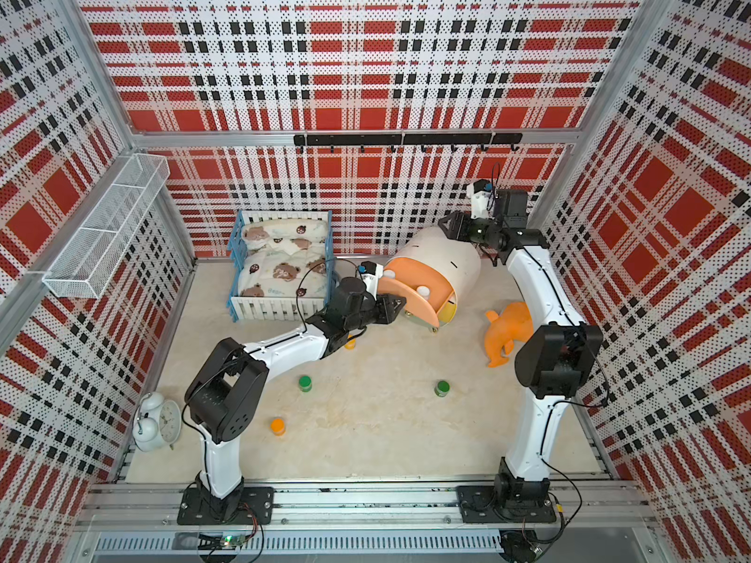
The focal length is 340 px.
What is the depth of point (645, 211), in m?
0.749
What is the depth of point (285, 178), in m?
1.041
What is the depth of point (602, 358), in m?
0.874
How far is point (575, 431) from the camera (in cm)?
85.7
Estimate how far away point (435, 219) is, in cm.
117.3
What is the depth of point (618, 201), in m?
0.820
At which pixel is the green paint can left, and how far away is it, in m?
(304, 383), 0.902 m
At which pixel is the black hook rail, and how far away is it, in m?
(301, 141), 0.897 m
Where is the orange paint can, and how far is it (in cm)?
(278, 428), 83.2 cm
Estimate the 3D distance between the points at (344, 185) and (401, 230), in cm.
27.6
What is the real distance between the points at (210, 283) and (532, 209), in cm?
110.0
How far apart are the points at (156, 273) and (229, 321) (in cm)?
27.5
